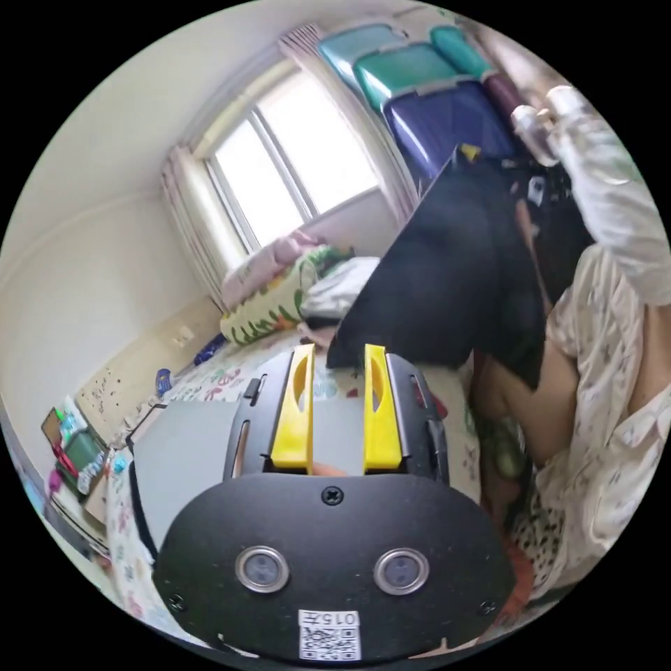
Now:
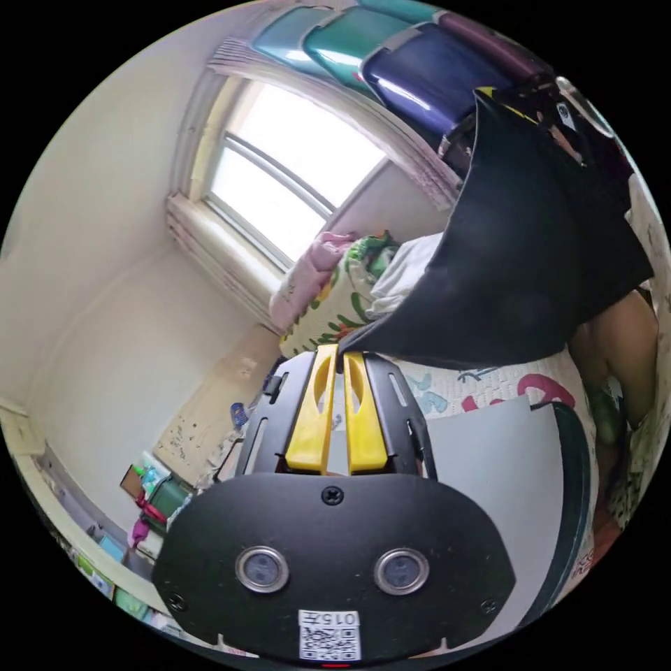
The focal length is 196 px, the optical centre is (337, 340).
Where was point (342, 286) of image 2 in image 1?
[291, 281]
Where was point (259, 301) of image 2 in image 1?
[215, 274]
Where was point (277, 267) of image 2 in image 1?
[244, 247]
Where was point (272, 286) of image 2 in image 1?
[232, 263]
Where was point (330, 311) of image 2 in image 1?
[274, 301]
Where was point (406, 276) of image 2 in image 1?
[343, 284]
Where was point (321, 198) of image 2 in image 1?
[308, 200]
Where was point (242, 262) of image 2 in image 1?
[213, 232]
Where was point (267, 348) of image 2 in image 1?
[208, 322]
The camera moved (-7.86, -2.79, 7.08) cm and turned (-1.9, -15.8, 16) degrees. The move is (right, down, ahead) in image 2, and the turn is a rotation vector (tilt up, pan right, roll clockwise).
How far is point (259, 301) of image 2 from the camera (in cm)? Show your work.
Match in image 1: (215, 274)
Lens distortion: too large to triangulate
Estimated depth ~ 247.0 cm
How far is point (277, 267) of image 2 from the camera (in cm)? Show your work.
Match in image 1: (244, 247)
Lens distortion: too large to triangulate
Estimated depth ~ 247.5 cm
